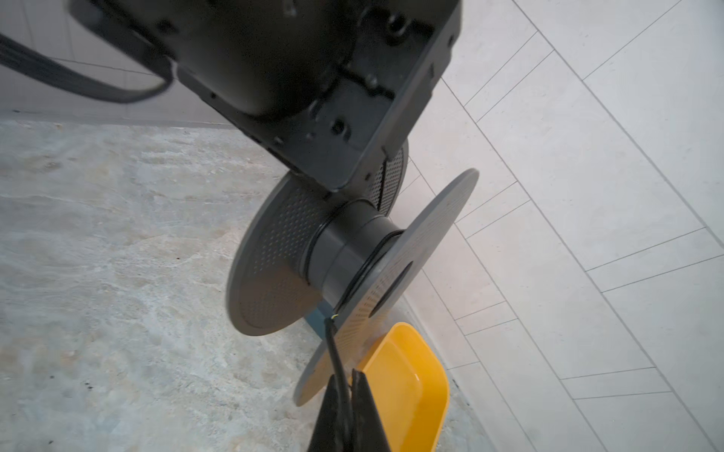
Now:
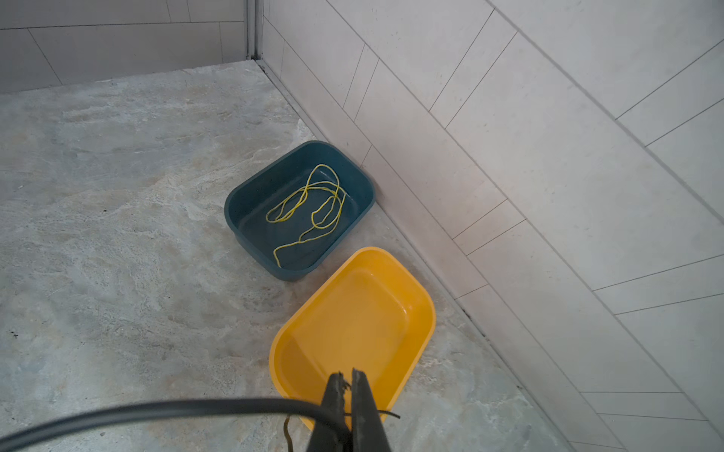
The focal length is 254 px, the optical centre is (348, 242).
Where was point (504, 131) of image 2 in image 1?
[511, 254]
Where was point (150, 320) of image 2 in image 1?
[218, 377]
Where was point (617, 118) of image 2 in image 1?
[586, 270]
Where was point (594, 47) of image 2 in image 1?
[576, 226]
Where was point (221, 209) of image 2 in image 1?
hidden
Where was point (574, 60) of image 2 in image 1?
[563, 229]
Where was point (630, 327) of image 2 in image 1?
[582, 410]
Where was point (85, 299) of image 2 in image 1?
[159, 351]
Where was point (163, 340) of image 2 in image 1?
[229, 399]
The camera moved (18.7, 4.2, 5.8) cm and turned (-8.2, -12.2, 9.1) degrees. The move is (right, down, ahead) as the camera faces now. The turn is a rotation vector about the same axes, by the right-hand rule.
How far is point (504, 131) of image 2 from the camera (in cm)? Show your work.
In image 1: (511, 254)
Lens distortion: small
Without the rotation = (511, 254) rotated by (8.2, 12.2, -9.1) degrees = (600, 180)
Shift in x = 600 - 504 = 96 px
Pixels from centre = 600 - 348 = 252 px
Depth = (focal length * move right - pixels from centre * move ahead) / shift = (254 * 18.7 - 252 * 5.8) / 96 = (4749.8 - 1461.6) / 96 = 3288.2 / 96 = 34.3 cm
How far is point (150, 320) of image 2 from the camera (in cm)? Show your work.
In image 1: (218, 377)
Lens distortion: small, but non-square pixels can throw off triangulation
Depth by eye: about 33.3 cm
